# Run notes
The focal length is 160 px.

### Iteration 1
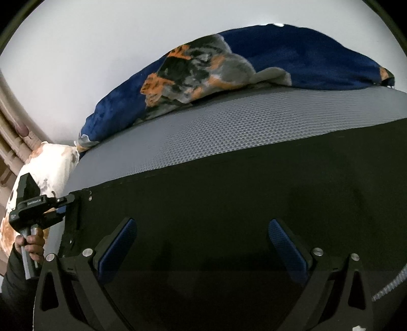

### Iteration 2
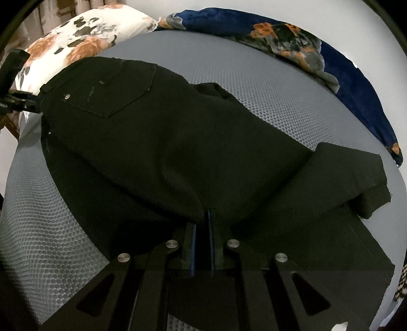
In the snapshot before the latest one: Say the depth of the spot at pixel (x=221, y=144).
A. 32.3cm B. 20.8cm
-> B.
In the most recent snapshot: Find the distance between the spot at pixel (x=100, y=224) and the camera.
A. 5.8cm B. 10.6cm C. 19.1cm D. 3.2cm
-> B.
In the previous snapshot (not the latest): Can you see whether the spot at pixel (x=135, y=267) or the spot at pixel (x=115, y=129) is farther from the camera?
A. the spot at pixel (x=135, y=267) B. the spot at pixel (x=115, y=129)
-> B.
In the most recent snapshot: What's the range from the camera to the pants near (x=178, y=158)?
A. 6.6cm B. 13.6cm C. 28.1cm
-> B.
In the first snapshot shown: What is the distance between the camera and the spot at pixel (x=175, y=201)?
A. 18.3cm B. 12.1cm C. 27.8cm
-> A.
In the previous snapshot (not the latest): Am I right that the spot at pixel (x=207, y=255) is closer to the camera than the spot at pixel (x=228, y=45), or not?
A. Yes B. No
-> A.
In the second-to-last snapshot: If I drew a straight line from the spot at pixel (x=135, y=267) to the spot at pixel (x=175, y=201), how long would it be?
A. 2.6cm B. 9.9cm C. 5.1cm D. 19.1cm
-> B.
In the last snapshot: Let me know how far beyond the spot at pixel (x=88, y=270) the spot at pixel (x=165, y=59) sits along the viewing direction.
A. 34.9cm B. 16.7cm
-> B.
